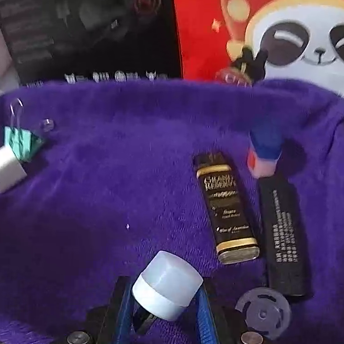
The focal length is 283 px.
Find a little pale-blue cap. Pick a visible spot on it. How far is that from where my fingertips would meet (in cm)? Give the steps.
Where the fingertips would meet: pixel (166, 290), depth ≈ 12.9 cm
Little pale-blue cap: pixel (168, 284), depth ≈ 10.2 cm
Forward = object depth - fingertip depth = 10.2 - 12.9 = -2.7 cm
Right of the fingertips ≈ 0.0 cm
Down from the fingertips ≈ -1.0 cm
Straight-line distance = √(forward² + right² + down²) = √((-2.7)² + 0.0² + (-1.0)²) = 2.9 cm
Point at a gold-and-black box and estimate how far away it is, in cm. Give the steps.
Location: (226, 207)
Opposite edges: (207, 211), (245, 202)
Size in pixels = √((245 - 207)² + (211 - 202)²) = 39 px
Actual size ≈ 2.3 cm
Depth = focal length × actual size / size in pixels = 283 × 2.3 / 39 = 16.7 cm
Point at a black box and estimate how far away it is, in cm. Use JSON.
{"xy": [286, 232], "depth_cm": 14.3}
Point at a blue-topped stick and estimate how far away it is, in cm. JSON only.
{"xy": [265, 152], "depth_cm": 15.7}
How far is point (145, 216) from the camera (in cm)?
17.4
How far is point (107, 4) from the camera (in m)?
0.201
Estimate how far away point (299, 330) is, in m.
0.121
